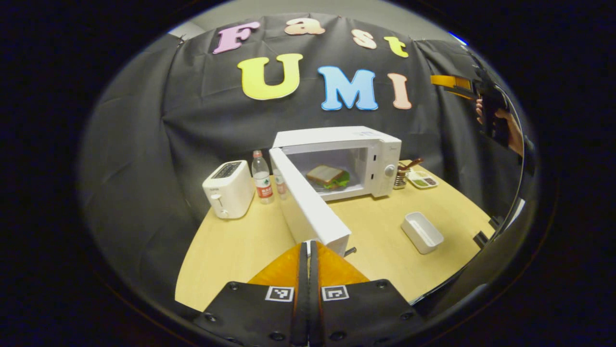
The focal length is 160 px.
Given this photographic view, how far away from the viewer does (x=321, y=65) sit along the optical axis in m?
0.643

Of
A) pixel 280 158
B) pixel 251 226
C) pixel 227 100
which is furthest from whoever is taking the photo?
pixel 227 100

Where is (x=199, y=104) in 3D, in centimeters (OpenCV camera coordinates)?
(-58.4, -44.2, 59.1)

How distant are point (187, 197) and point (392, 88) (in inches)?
63.16

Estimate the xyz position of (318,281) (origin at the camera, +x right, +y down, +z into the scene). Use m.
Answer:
(0.006, 0.073, 0.074)

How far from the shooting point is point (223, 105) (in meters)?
0.633

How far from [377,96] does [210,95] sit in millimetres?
976

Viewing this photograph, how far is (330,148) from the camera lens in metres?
0.474

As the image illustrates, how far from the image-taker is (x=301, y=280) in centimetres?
7.5

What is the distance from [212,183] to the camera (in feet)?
1.432

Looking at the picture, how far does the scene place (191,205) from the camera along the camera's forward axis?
0.806 meters

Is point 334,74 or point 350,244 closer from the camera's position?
point 350,244

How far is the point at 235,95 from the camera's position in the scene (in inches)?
24.57

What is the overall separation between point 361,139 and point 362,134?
0.224ft

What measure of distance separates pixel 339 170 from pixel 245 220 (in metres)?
0.442

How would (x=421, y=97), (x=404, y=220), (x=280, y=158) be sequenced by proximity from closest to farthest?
(x=280, y=158)
(x=404, y=220)
(x=421, y=97)

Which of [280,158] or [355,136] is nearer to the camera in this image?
[280,158]

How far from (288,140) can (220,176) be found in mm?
282

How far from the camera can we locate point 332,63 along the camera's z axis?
25.31 inches

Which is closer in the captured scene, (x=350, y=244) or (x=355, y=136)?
(x=350, y=244)

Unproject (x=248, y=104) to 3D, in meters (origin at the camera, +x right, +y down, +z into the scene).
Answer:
(-0.306, -0.417, 0.666)

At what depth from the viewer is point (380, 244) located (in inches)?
14.83

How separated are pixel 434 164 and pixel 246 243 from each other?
1.358m
